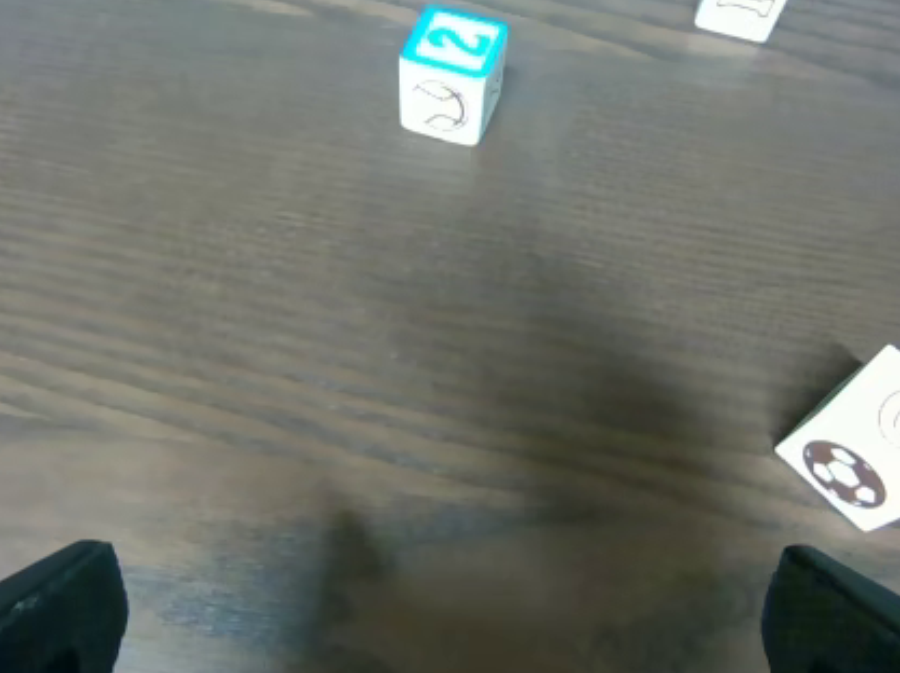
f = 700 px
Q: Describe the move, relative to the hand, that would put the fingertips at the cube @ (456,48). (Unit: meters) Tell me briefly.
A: Roughly 0.006 meters right, 0.055 meters up and 0.172 meters forward.
